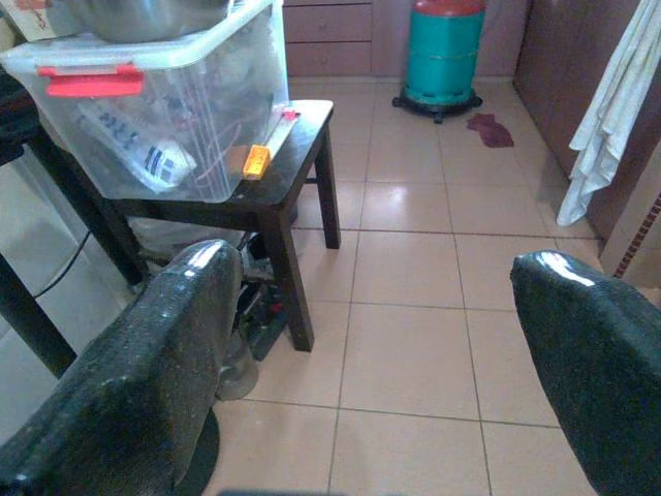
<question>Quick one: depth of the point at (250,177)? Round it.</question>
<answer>28 in.</answer>
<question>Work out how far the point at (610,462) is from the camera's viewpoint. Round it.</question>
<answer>3 in.</answer>
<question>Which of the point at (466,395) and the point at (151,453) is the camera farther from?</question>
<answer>The point at (466,395).</answer>
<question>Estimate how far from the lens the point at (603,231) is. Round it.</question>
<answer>44 in.</answer>
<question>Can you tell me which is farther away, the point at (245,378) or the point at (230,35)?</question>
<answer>The point at (245,378).</answer>
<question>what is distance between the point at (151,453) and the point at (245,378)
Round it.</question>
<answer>35 in.</answer>
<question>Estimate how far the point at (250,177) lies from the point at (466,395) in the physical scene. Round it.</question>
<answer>24 in.</answer>
